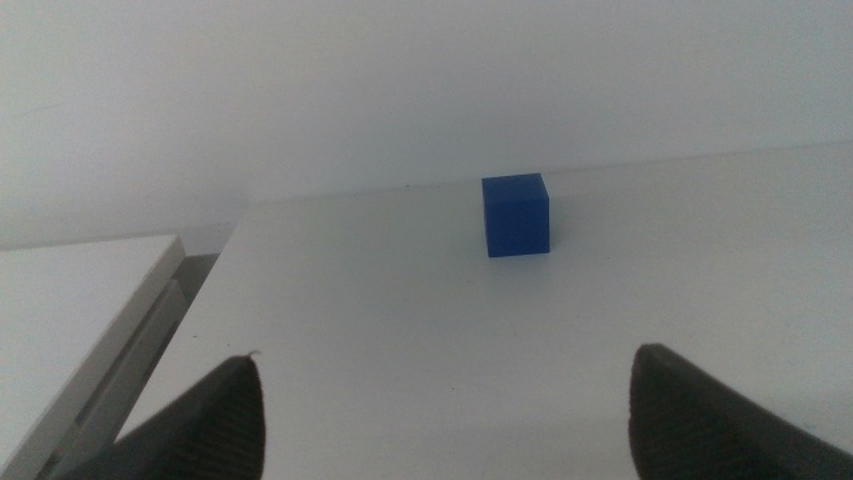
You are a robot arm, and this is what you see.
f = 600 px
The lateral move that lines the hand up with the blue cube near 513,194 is 6.8 cm right.
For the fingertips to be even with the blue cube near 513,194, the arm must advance 37.1 cm.
